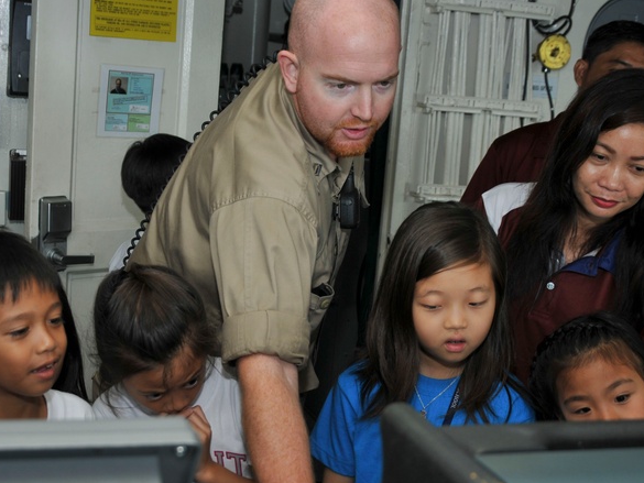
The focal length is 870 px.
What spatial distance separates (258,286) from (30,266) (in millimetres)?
446

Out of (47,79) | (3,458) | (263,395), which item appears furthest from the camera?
(47,79)

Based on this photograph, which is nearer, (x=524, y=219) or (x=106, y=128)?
(x=524, y=219)

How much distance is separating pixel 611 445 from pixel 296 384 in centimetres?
92

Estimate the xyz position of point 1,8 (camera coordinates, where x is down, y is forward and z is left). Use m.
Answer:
(-0.96, 3.48, 1.32)

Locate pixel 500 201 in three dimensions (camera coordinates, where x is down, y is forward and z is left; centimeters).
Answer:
(-10, 226, -45)

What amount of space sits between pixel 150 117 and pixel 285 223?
6.68 feet

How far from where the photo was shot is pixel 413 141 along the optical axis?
4.02 meters

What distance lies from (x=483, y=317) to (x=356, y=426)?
321mm

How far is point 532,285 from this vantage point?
2.01 m

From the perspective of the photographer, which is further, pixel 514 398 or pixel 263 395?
pixel 514 398

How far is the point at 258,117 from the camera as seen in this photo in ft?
5.72

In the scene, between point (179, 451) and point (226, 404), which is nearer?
point (179, 451)

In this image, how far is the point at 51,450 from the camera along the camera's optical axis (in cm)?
55

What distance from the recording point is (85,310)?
339 centimetres

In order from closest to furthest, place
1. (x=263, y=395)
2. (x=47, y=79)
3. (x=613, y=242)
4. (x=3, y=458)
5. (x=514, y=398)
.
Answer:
(x=3, y=458) < (x=263, y=395) < (x=514, y=398) < (x=613, y=242) < (x=47, y=79)

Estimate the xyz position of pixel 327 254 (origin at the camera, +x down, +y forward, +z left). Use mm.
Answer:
(30, 1945, -11)

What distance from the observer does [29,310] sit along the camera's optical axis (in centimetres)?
154

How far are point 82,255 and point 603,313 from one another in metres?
2.09

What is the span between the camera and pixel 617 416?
5.63 feet

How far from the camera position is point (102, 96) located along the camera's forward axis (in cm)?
327

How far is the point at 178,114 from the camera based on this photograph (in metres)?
3.50

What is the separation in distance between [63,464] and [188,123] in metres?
3.04
